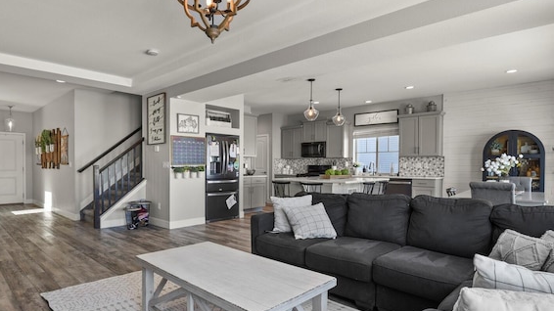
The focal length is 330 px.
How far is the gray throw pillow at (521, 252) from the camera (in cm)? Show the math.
Edges: (488, 255), (553, 257)
Physical size ≈ 38.0 cm
Apparent size = √((553 − 488)² + (257 − 255)²) = 65 px
Depth = focal length × physical size / apparent size = 330 × 38.0 / 65 = 192.9 cm
